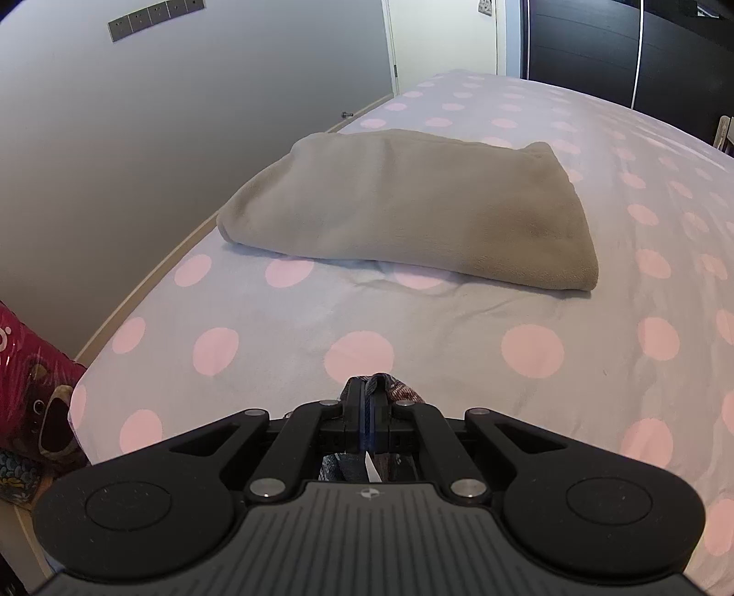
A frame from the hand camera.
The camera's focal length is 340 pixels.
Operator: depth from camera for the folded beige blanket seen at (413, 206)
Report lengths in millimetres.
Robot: About 404mm.
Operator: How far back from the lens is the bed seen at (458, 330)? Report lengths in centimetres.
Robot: About 36.2cm.
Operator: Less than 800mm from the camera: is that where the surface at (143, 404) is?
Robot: Yes.
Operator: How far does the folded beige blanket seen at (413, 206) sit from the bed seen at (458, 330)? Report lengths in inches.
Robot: About 6.3in.
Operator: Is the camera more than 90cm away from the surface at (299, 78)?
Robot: Yes.
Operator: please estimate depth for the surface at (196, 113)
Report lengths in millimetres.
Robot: About 1110mm.
